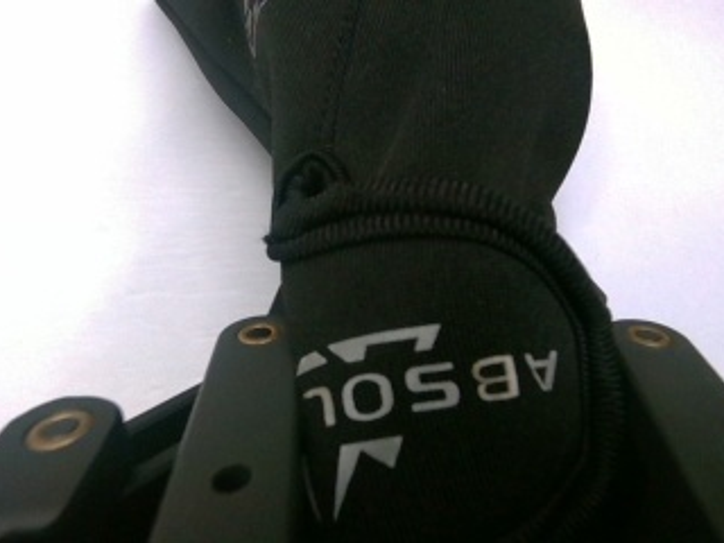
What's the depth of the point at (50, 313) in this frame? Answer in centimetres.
12.2 cm
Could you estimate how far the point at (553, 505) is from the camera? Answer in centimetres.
6.1 cm
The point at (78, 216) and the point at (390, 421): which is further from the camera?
The point at (78, 216)
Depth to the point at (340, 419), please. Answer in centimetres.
6.4 cm
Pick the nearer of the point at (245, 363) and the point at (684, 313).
The point at (245, 363)
